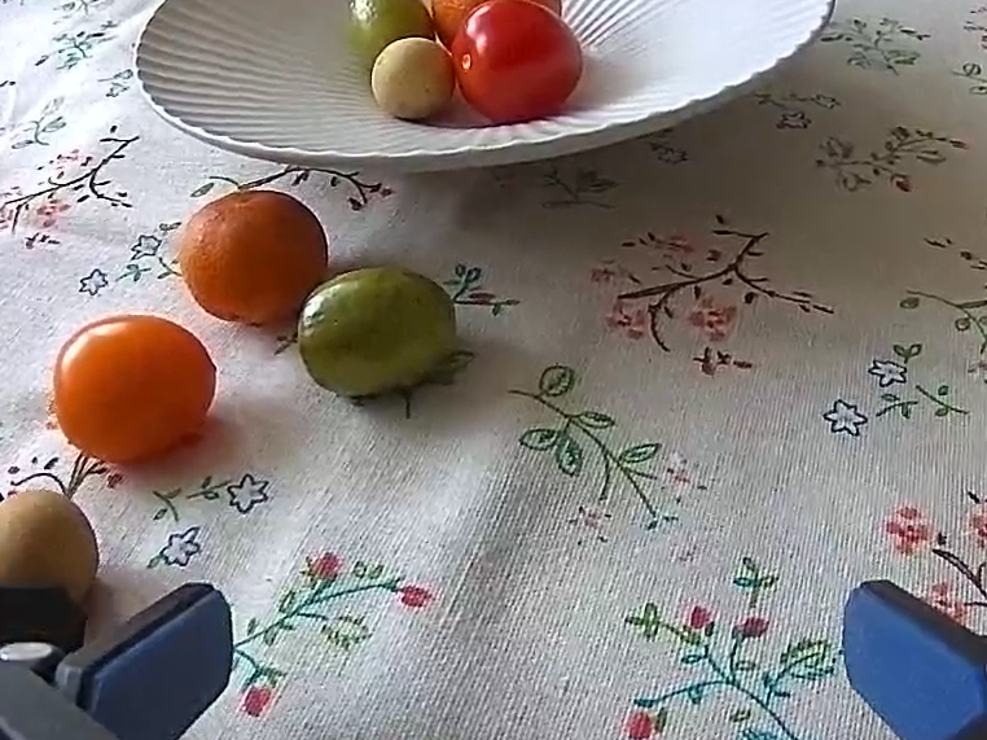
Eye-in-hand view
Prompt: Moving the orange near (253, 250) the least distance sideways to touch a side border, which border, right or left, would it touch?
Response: Left.

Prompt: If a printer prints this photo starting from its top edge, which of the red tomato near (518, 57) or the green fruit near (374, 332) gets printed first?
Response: The red tomato.

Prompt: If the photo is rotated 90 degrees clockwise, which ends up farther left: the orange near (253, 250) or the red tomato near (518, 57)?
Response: The orange.

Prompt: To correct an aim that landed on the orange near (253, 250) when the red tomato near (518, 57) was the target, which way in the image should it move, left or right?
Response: Right.

